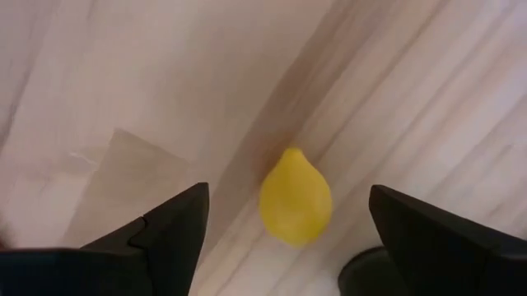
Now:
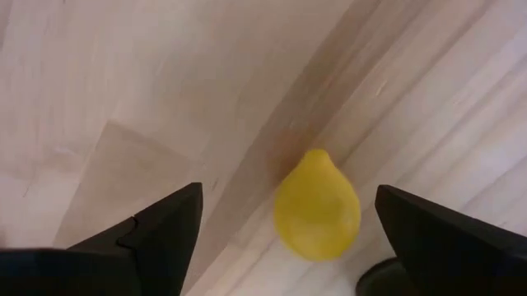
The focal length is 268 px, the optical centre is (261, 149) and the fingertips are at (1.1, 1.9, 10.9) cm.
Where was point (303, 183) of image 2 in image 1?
[283, 178]
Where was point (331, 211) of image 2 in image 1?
[307, 199]
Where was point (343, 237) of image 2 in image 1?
[320, 222]
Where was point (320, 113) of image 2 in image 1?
[296, 118]
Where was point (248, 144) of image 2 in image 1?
[235, 147]
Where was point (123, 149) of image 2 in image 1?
[130, 153]
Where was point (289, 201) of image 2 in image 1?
[271, 193]
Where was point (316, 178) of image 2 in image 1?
[294, 173]
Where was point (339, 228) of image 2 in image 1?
[316, 214]
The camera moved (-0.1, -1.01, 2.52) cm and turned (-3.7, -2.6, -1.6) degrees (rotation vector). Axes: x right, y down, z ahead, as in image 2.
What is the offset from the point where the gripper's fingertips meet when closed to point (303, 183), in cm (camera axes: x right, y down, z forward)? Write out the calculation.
Match in image 1: (283, 178)
Lens distortion: small
Corrected for the turn = (283, 178) rotated by (3.7, 2.6, 1.6) degrees = (295, 161)
Shift in y = 161 - 183 = -22 px
Pixels from centre = 161 - 149 = 12 px
Depth = (focal length * move down - pixels from centre * move ahead) / shift = (268 * (-1.01) - 12 * 2.52) / (-22) = (-270.68 - 30.24) / (-22) = -300.92 / (-22) = 13.7 cm
Right of the camera = (x - centre x) * depth / focal length = (303 - 261) * 13.7 / 268 = 2.1 cm
Down from the camera = (y - centre y) * depth / focal length = (183 - 149) * 13.7 / 268 = 1.7 cm
Offset = (right, down, depth) - fingertips = (2.1, 1.7, 13.7) - (1.1, 1.9, 10.9) = (1.0, -0.2, 2.8) cm
Between the fingers? no
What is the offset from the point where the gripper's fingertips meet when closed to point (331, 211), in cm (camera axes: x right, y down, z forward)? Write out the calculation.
Match in image 1: (307, 199)
Lens distortion: small
Corrected for the turn = (307, 199) rotated by (3.7, 2.6, 1.6) degrees = (318, 183)
Shift in y = 183 - 211 = -28 px
Pixels from centre = 183 - 149 = 34 px
Depth = (focal length * move down - pixels from centre * move ahead) / shift = (268 * (-1.01) - 34 * 2.52) / (-28) = (-270.68 - 85.68) / (-28) = -356.36 / (-28) = 12.7 cm
Right of the camera = (x - centre x) * depth / focal length = (331 - 261) * 12.7 / 268 = 3.3 cm
Down from the camera = (y - centre y) * depth / focal length = (211 - 149) * 12.7 / 268 = 2.9 cm
Offset = (right, down, depth) - fingertips = (3.3, 2.9, 12.7) - (1.1, 1.9, 10.9) = (2.2, 1.0, 1.8) cm
Between the fingers? maybe
